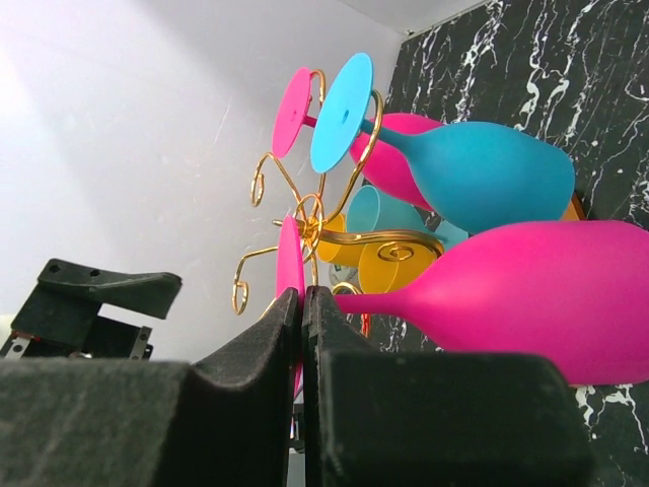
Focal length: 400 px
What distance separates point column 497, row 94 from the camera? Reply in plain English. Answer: The distance between the lens and point column 497, row 94 is 59.7 cm.
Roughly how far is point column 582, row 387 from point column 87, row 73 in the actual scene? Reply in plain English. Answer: Between point column 582, row 387 and point column 87, row 73, the distance is 85.5 cm.
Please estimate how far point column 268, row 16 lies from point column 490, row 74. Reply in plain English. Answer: Point column 490, row 74 lies at a distance from point column 268, row 16 of about 44.5 cm.
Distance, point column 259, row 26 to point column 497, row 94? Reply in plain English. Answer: The 3D distance between point column 259, row 26 and point column 497, row 94 comes to 47.5 cm.
